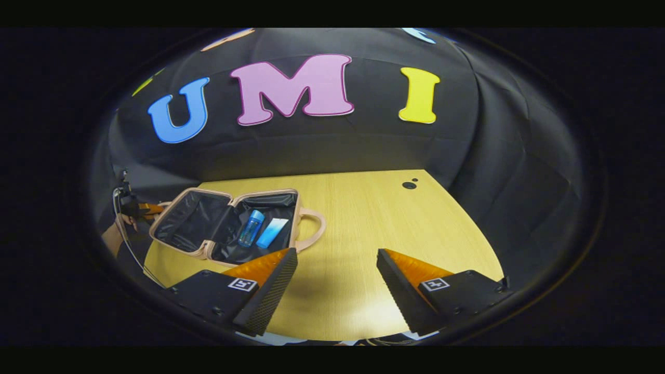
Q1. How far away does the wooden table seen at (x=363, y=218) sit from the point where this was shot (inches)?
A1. Approximately 17.2 in.

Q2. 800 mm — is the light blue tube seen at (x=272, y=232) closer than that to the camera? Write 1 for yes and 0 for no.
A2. 1

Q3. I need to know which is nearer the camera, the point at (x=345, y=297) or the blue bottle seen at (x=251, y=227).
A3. The point at (x=345, y=297) is in front.

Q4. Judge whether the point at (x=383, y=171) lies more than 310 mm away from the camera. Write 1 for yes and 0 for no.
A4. 1

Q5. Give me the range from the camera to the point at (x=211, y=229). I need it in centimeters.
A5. Roughly 32.7 cm from the viewpoint.

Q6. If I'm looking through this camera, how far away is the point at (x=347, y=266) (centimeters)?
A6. I'd say 31.5 cm.

